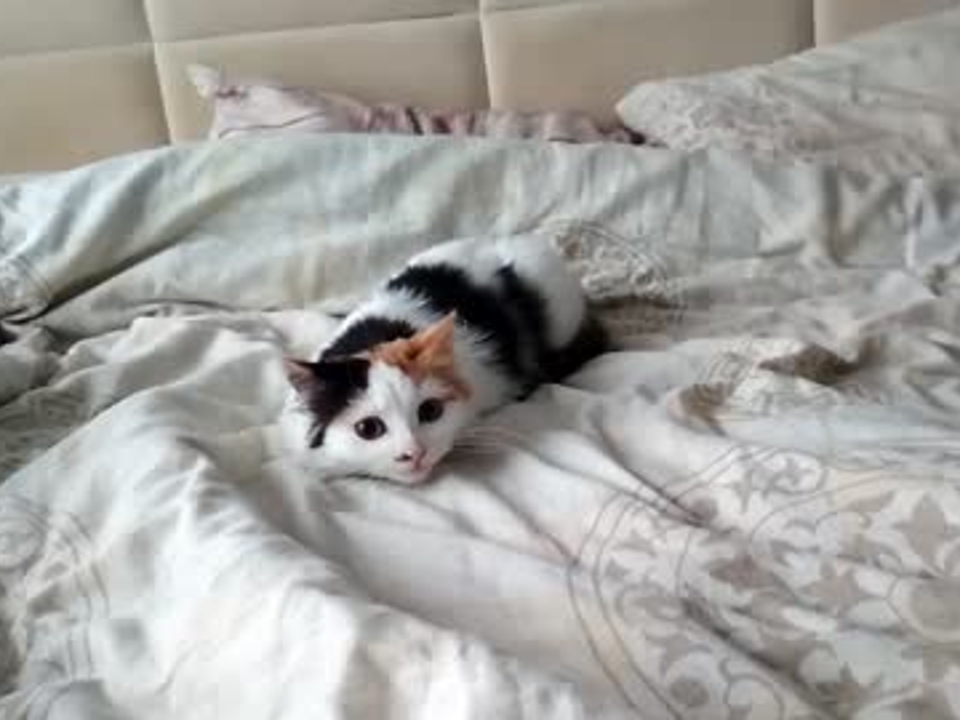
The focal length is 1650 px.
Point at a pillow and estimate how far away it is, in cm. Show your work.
Location: (374, 118)
Edges: (198, 92), (636, 140)
Apparent span = sqrt((636 - 198)^2 + (140 - 92)^2) = 441 px
Actual span ≈ 49.7 cm
Depth = focal length * actual span / apparent span = 1650 * 49.7 / 441 = 186.0 cm
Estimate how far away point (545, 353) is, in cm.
152.4
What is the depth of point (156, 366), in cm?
152.1
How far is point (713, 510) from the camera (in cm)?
126.7
